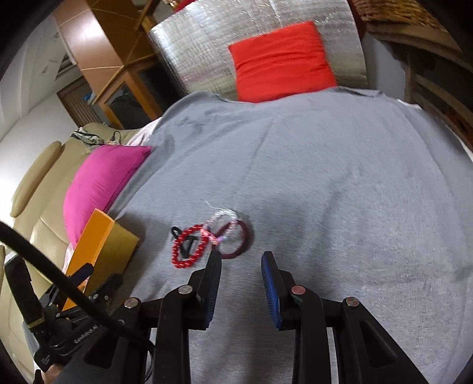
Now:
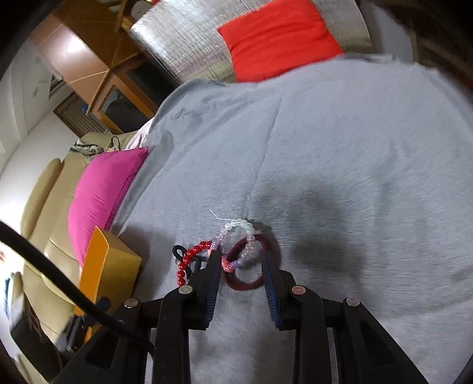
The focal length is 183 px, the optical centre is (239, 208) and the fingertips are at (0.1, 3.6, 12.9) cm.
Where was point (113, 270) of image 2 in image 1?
[114, 244]
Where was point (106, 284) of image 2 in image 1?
[106, 256]
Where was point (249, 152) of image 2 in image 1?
[240, 163]
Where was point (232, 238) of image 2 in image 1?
[219, 223]
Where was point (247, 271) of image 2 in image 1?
[228, 245]
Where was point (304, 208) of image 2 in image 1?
[274, 205]
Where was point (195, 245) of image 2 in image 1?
[190, 227]
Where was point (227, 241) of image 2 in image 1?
[215, 225]
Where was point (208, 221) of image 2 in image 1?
[202, 210]
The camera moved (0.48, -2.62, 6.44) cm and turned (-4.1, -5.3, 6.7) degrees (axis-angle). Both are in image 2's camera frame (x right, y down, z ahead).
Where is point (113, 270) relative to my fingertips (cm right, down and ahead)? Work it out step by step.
Match in image 1: (114, 244)
Lens distortion: too large to triangulate
Depth: about 21.1 cm
Right of the camera: about -18.7 cm
Down from the camera: about 9.1 cm
From the fingertips = (right, down, depth) - fingertips = (-18.7, 9.1, 21.1) - (0.1, 3.6, 12.9) = (-18.8, 5.5, 8.2) cm
Is that point where the fingertips would close? no
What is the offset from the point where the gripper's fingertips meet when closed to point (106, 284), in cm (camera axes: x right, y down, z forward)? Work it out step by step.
Match in image 1: (106, 256)
Lens distortion: too large to triangulate
Depth: about 20.0 cm
Right of the camera: about -19.6 cm
Down from the camera: about 11.2 cm
From the fingertips = (right, down, depth) - fingertips = (-19.6, 11.2, 20.0) - (0.1, 3.6, 12.9) = (-19.7, 7.6, 7.1) cm
Is that point where the fingertips would close? no
